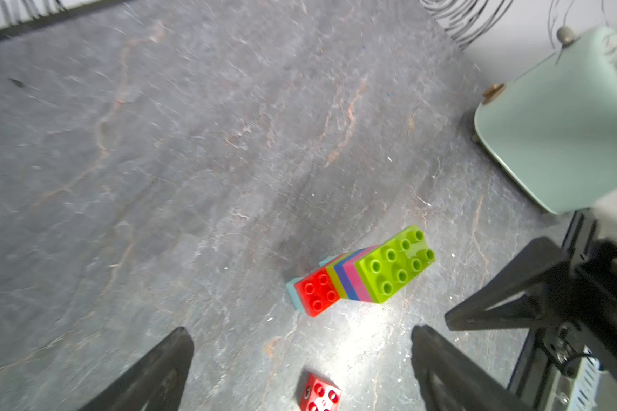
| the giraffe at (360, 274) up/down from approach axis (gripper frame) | 3.7 centimetres down |
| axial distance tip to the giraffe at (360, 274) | 7.2 centimetres |
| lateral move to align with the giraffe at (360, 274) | 4.4 centimetres to the right |
